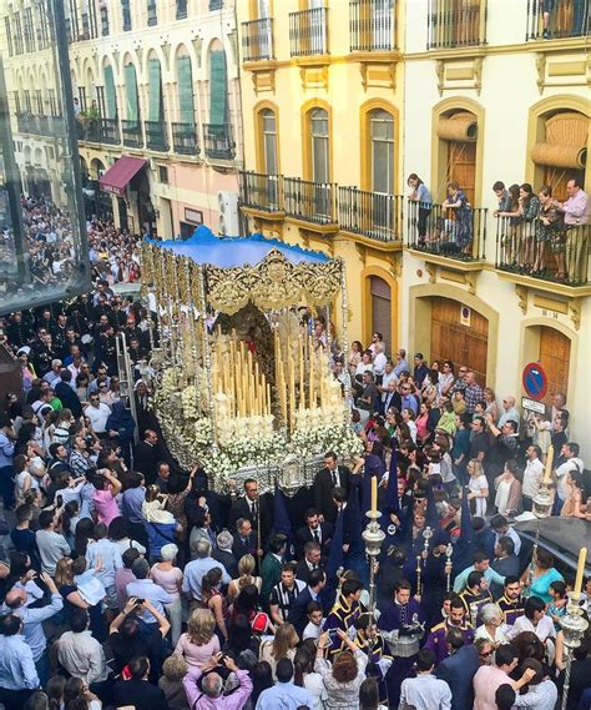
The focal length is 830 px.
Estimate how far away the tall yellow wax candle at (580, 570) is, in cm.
530.7
